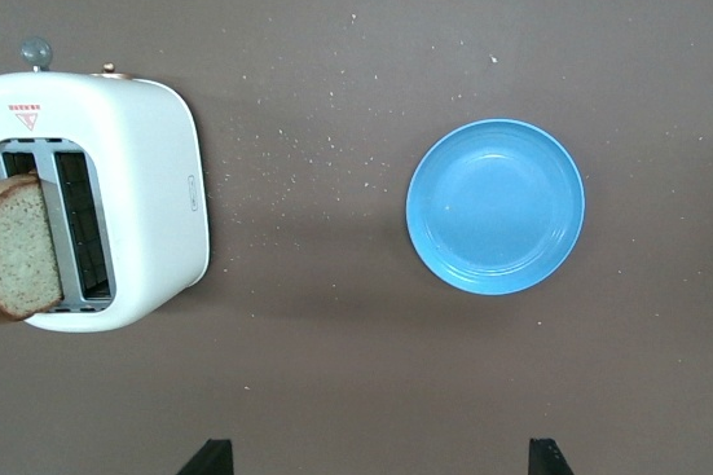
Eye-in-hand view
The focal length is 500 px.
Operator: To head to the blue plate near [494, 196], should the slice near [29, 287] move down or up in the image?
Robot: up
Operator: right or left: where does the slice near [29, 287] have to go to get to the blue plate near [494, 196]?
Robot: right
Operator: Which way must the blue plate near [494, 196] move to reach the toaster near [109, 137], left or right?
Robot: left
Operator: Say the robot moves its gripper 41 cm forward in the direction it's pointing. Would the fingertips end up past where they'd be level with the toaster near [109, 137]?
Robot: yes
